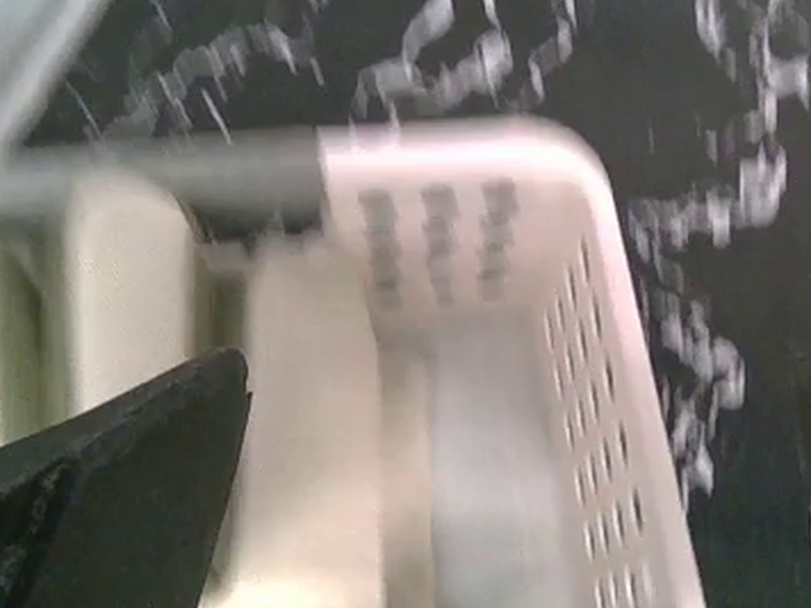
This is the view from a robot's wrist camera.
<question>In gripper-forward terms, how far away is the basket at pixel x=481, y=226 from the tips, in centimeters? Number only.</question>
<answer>7.3</answer>
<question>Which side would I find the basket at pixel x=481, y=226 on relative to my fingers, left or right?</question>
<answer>left</answer>
